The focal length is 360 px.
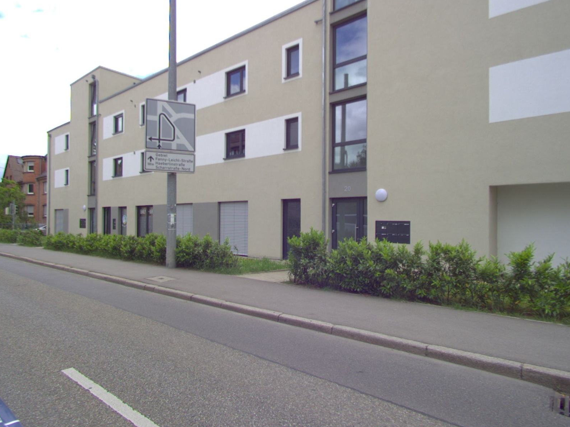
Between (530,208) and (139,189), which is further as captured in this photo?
(139,189)

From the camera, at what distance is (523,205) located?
35.1 feet

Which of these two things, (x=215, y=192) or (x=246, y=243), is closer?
(x=246, y=243)

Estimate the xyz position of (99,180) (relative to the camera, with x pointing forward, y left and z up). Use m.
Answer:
(25.17, 13.34, 2.35)

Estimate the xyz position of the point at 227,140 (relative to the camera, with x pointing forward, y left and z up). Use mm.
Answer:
(16921, 2717, 3363)

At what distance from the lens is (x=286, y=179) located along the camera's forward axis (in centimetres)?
1451

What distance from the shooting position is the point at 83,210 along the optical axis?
1058 inches

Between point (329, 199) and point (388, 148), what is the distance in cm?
272

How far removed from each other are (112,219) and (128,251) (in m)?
12.5

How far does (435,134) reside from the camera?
11.0 metres

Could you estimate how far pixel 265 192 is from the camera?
1515 centimetres

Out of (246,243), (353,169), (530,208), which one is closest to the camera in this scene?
(530,208)

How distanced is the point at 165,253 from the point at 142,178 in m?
11.7

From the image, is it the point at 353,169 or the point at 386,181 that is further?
the point at 353,169

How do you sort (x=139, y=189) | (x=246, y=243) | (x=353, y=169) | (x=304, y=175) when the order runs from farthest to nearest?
(x=139, y=189) → (x=246, y=243) → (x=304, y=175) → (x=353, y=169)

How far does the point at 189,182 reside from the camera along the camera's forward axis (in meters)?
18.3

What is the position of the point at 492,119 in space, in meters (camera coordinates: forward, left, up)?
(10.09, -5.63, 2.48)

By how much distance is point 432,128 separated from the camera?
36.1 feet

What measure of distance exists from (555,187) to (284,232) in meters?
8.78

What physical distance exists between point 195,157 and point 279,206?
4761 millimetres

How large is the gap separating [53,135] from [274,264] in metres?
29.1

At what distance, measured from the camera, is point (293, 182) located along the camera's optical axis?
14239mm

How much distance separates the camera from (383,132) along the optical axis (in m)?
11.9
